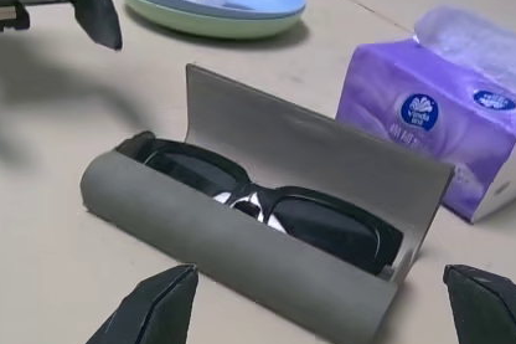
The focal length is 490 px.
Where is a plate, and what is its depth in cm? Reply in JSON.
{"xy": [221, 27], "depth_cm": 43.4}
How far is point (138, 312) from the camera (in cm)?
9.9
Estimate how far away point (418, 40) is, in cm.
32.8
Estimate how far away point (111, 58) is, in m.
0.379
